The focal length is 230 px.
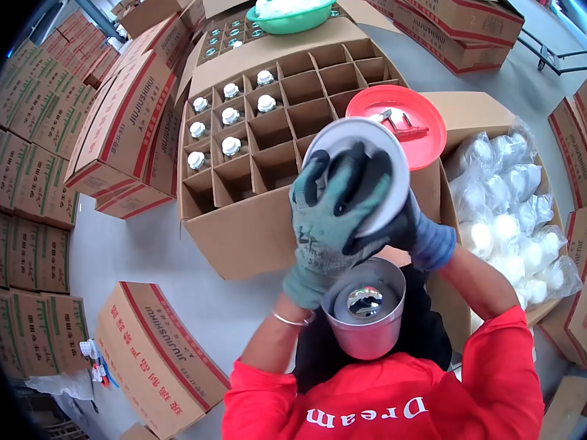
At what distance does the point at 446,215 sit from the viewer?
512mm

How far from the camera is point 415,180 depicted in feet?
1.54

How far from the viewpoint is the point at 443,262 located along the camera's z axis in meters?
0.22

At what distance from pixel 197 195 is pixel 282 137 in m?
0.30

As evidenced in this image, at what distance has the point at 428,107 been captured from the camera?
0.41m

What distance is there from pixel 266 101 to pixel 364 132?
456 millimetres

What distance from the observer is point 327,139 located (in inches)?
9.45

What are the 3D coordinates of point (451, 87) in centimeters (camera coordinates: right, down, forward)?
(94.1, -81.4, 93.2)

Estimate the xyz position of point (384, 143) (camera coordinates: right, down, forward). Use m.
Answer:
(0.086, -0.073, 0.192)

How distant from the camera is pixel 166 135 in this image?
3.437 feet

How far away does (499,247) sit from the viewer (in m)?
0.47

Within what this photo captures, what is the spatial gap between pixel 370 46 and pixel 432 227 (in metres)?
0.70

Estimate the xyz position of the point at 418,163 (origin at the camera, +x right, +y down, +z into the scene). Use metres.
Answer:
(0.267, -0.123, 0.418)

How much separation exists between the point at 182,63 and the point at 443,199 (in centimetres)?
171.1

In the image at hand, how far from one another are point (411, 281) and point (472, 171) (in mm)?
398

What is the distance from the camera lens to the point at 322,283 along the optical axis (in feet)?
0.82

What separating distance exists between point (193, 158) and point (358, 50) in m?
0.62

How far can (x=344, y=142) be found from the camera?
0.741 ft
